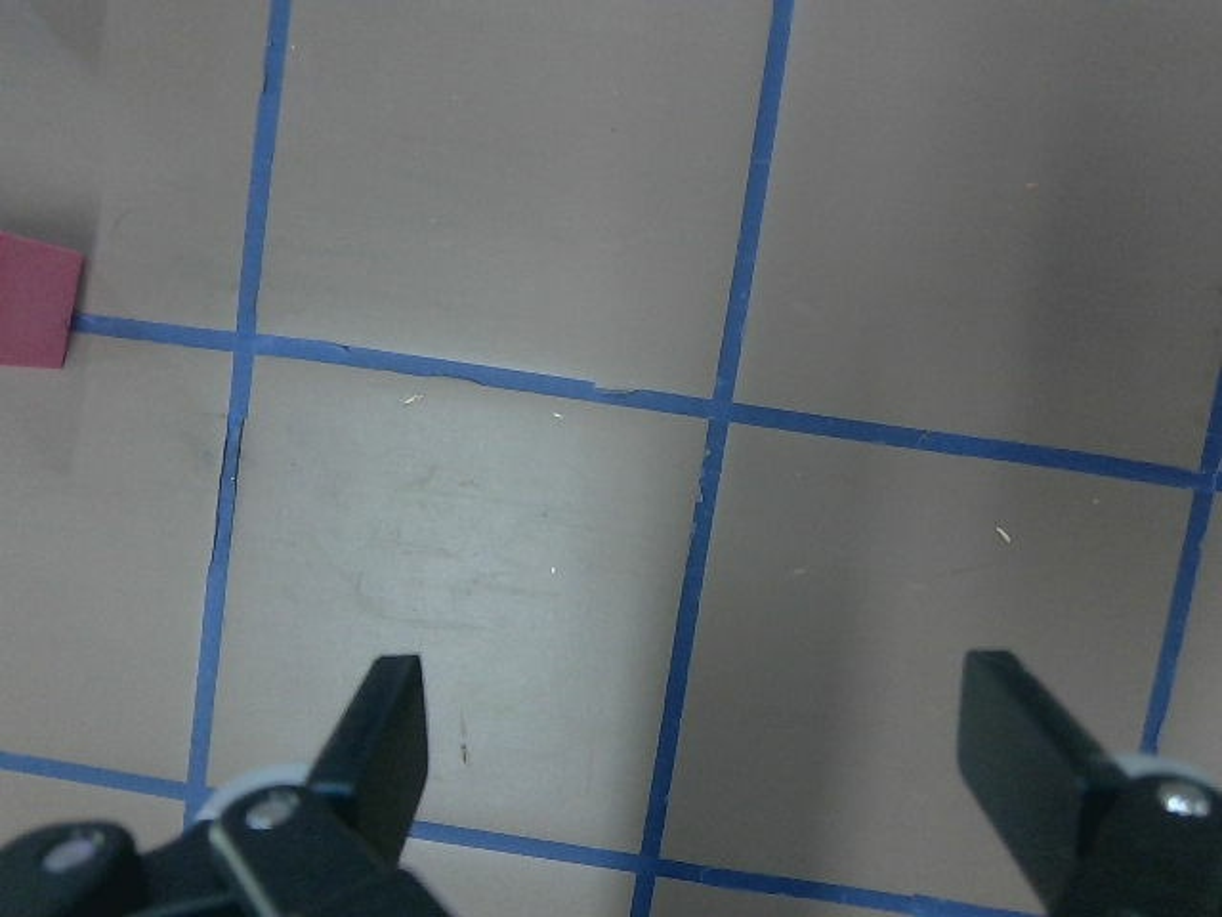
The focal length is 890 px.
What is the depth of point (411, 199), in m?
0.44
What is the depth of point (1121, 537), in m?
0.44
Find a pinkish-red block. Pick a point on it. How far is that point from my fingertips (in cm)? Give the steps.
Where the fingertips would meet: at (690, 672), depth ≈ 15.9 cm
Pinkish-red block: at (41, 276), depth ≈ 41.8 cm
Ahead = object depth − fingertip depth = 41.8 − 15.9 = 25.9 cm
Right of the fingertips ≈ -28.7 cm
Down from the fingertips ≈ -12.3 cm
Straight-line distance = √(ahead² + right² + down²) = √(25.9² + (-28.7)² + (-12.3)²) = 40.6 cm
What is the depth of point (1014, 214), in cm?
42.7
